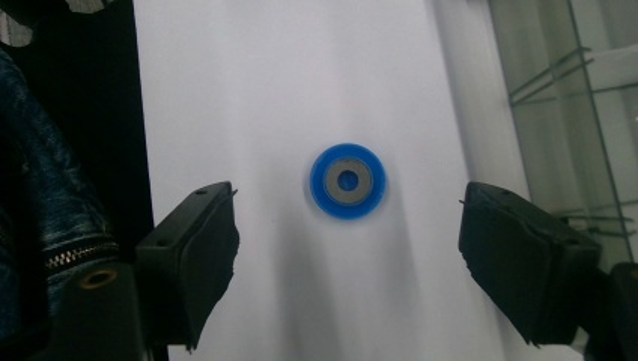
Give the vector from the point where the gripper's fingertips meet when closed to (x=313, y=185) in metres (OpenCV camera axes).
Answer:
(-0.011, -0.004, 0.014)

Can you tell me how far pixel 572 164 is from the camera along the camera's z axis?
10.1 centimetres

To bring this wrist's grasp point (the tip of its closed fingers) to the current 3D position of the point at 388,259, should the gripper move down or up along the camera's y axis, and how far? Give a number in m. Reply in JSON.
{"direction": "down", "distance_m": 0.025}

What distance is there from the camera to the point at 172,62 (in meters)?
0.140

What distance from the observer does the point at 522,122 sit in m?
0.125

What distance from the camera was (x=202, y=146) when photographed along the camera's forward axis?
0.137m

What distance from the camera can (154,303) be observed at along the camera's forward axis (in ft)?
0.203

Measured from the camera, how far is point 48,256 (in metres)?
0.163

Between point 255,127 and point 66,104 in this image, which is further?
point 66,104

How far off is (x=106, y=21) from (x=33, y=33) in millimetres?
57

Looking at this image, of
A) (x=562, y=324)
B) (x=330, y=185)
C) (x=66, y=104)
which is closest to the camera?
(x=562, y=324)

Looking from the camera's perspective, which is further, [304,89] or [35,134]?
[35,134]

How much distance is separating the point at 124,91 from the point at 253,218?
0.172 meters

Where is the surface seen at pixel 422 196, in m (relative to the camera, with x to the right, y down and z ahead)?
(0.042, 0.006, 0.132)

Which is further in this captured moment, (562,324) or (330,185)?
(330,185)

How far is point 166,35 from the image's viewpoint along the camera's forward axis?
141mm

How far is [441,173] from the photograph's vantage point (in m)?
0.132

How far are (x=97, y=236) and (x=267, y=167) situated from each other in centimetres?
11.9

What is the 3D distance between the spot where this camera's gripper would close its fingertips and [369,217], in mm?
24

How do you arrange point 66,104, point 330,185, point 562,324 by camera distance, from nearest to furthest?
point 562,324 → point 330,185 → point 66,104

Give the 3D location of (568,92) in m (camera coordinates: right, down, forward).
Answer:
(0.075, -0.026, 0.098)

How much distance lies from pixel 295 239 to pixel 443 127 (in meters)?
0.076

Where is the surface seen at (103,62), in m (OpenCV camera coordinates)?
(-0.161, -0.088, 0.242)

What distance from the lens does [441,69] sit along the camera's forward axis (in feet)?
0.444

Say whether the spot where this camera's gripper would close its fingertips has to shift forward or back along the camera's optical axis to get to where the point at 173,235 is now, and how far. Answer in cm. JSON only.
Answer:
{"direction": "back", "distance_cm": 5.0}

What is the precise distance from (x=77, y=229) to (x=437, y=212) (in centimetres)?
18.3

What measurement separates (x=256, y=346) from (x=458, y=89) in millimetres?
133
